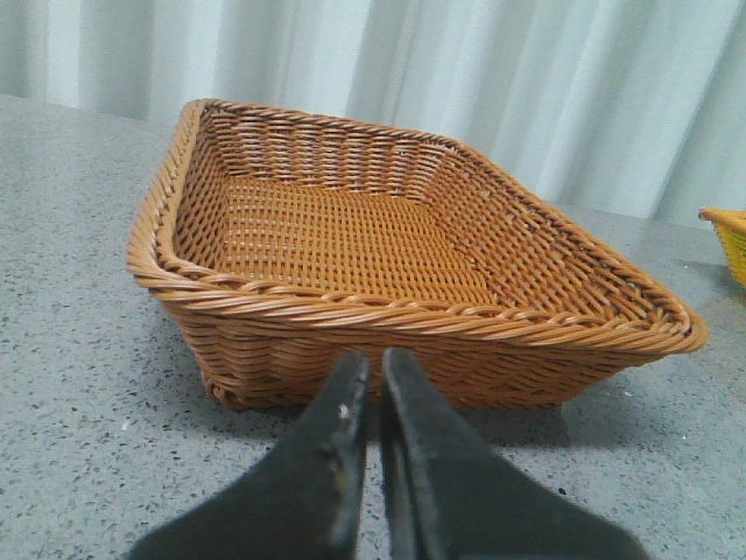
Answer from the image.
From the fingertips, the distance to the brown basket at (298, 238) comes to 265 mm.
